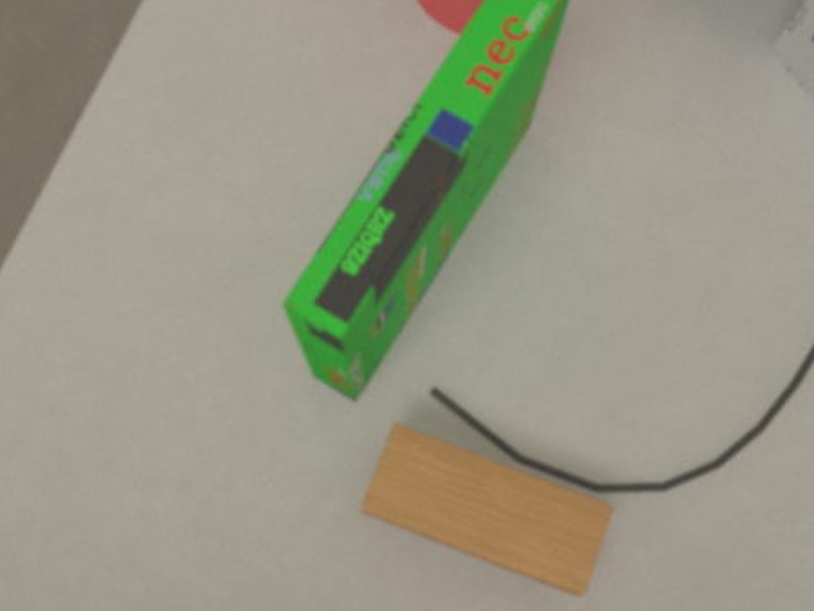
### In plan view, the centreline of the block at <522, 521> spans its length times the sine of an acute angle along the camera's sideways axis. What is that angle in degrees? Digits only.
72

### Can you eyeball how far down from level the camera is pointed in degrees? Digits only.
73

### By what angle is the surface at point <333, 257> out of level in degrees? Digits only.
0

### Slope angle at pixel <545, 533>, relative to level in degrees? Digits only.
0

